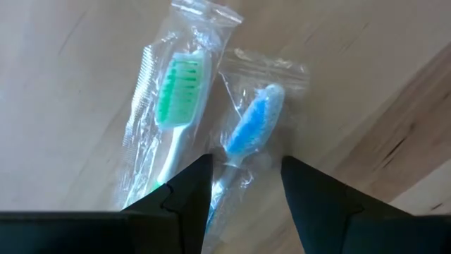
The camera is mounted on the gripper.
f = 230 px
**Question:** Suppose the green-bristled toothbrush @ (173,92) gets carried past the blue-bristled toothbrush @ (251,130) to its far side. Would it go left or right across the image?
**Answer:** right

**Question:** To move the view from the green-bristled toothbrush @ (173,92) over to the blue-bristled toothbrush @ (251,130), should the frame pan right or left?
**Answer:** right

